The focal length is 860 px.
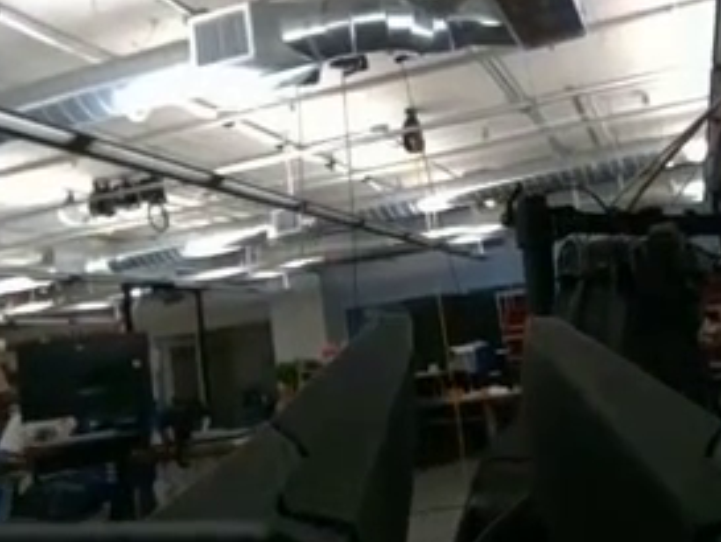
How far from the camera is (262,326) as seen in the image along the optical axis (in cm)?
563.5

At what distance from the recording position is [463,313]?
5589 mm

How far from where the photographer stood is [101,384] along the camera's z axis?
16.364 feet

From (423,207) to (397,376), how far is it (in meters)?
5.686

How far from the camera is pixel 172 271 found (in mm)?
5765

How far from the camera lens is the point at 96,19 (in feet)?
12.788

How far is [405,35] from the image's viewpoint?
12.028 feet

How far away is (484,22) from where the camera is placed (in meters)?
3.688

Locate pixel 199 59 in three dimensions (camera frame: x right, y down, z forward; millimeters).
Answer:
(-707, -930, 3728)

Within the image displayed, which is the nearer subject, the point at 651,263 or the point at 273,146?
the point at 651,263

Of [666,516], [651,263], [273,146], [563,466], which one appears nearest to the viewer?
[666,516]

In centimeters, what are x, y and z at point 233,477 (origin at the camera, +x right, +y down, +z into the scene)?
(-1.0, 1.6, 6.7)

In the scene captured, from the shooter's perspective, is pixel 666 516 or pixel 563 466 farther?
pixel 563 466

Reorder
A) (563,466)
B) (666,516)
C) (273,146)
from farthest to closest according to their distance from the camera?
(273,146), (563,466), (666,516)

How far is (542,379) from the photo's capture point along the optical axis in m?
0.092

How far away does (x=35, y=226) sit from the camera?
568.3 centimetres

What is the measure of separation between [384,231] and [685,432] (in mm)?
5600

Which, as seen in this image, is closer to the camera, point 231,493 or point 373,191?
point 231,493

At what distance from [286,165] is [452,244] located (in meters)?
1.215

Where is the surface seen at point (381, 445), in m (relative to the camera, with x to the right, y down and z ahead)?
(0.002, 0.014, 0.072)

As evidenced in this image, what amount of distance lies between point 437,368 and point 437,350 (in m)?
0.118
